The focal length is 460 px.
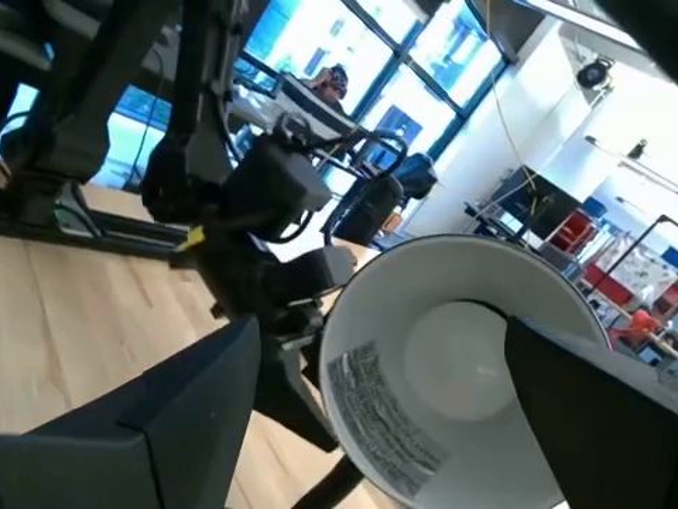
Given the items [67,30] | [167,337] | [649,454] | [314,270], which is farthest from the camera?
[67,30]

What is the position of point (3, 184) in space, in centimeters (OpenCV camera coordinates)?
(-46.2, -9.6, 62.7)

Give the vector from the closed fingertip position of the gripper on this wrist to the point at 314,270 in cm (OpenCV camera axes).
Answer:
(-2.9, -0.7, 22.2)

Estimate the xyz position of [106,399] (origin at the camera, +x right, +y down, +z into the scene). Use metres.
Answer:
(-0.034, 0.021, 0.066)

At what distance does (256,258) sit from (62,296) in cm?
30.9

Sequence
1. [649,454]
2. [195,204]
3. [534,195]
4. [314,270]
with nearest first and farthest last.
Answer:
1. [649,454]
2. [314,270]
3. [195,204]
4. [534,195]

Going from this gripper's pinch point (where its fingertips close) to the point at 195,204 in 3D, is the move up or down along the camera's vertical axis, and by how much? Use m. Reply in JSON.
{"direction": "up", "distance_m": 0.060}

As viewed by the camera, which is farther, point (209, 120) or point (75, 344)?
point (75, 344)

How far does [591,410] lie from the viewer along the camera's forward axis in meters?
0.074

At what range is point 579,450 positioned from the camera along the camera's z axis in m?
0.078

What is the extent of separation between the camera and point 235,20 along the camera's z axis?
418 mm

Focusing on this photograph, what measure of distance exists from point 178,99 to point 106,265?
0.329 m

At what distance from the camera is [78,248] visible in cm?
62.2

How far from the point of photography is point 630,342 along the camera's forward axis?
11.697ft

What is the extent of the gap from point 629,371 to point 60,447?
80 millimetres

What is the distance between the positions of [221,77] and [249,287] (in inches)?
7.70

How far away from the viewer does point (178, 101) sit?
0.398 m

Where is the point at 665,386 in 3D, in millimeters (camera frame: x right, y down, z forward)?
(49, 20, 68)

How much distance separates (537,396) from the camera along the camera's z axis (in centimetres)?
9.1

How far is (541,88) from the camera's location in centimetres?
472.8

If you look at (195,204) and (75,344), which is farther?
(75,344)

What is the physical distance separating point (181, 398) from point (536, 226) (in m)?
3.618

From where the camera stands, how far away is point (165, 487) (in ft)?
0.205

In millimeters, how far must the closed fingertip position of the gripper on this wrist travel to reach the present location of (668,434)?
59

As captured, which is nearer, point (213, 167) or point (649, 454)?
point (649, 454)

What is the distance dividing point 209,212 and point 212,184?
26 millimetres

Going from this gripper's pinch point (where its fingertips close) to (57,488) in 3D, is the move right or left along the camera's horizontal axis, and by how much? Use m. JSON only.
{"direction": "left", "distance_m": 0.038}
